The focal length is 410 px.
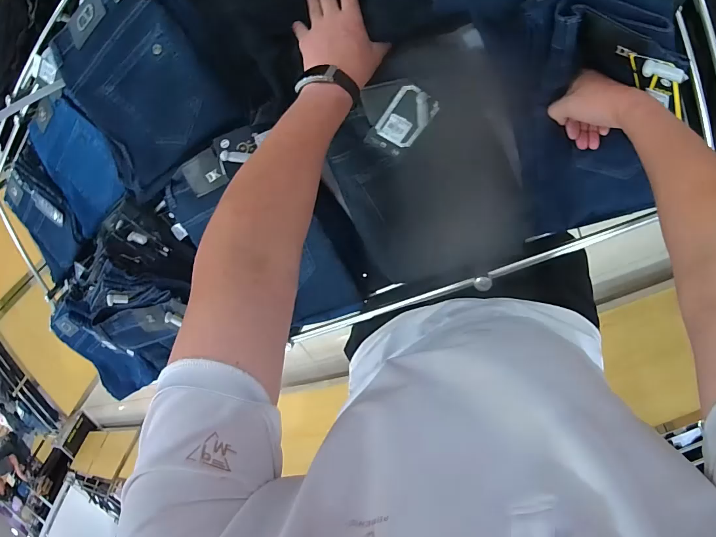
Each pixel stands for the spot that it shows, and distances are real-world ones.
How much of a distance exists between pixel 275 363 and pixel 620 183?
1.460ft

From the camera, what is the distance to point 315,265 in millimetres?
666

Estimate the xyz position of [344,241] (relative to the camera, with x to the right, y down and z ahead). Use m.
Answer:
(-0.022, -0.042, 0.648)

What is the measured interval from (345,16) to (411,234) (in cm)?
34.2

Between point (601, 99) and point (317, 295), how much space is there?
524mm

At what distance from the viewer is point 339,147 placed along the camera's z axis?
562 millimetres

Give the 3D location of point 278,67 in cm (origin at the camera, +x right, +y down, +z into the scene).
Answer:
(-12.0, -26.5, 49.5)

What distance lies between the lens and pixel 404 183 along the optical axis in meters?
0.58

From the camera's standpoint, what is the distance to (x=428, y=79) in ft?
1.59

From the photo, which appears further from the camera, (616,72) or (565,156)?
(565,156)

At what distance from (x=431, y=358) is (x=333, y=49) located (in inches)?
14.06

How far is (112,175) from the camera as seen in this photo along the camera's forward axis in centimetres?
72.9

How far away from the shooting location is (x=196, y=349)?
24.7 cm

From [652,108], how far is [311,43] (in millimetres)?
390

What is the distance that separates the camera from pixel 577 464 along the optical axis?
0.610ft

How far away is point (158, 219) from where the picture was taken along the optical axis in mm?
708

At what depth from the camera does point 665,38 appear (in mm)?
262

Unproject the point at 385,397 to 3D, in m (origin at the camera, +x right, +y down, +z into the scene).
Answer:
(0.018, 0.101, 0.305)

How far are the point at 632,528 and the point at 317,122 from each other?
40.4 cm
